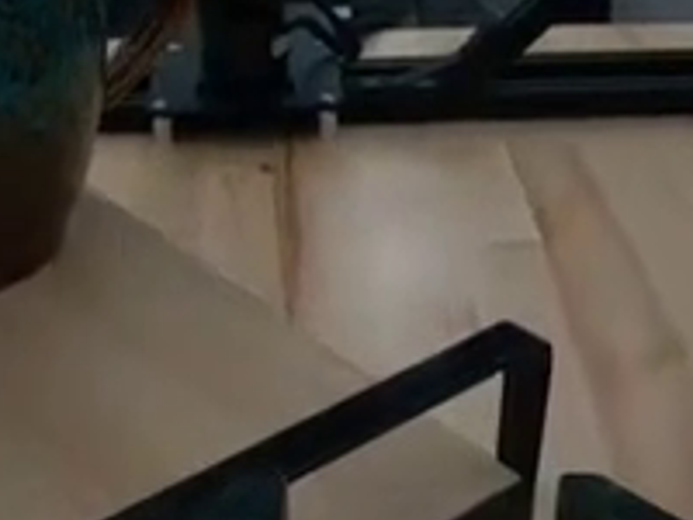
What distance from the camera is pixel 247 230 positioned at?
0.619 metres

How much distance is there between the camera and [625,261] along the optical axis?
58.9cm

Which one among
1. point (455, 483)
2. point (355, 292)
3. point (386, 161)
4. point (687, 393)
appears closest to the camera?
point (455, 483)

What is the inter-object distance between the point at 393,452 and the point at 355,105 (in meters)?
0.537

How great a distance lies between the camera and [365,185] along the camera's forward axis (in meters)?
0.670

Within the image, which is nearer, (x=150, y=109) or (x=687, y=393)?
(x=687, y=393)

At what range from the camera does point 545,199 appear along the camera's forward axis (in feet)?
2.134

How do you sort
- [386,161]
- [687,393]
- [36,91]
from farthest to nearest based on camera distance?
[386,161], [687,393], [36,91]

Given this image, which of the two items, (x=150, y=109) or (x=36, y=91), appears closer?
(x=36, y=91)

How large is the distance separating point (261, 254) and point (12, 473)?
0.380 metres

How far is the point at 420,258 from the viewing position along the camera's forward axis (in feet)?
1.949

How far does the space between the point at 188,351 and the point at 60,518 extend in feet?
0.196

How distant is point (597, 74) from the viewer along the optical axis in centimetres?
78.6

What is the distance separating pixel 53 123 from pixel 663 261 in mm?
400

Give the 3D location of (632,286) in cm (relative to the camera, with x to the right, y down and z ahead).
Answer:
(14.4, 1.4, 56.8)

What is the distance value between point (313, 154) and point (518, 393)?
50.4 cm

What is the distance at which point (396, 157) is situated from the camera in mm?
699

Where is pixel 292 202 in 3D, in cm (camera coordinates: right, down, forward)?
(-3.1, -3.2, 64.8)

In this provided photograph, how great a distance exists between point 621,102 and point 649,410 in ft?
1.079

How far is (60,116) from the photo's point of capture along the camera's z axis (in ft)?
0.882

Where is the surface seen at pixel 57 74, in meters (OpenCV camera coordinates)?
(-0.067, -0.042, 0.262)

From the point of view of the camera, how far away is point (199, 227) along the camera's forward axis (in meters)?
0.623
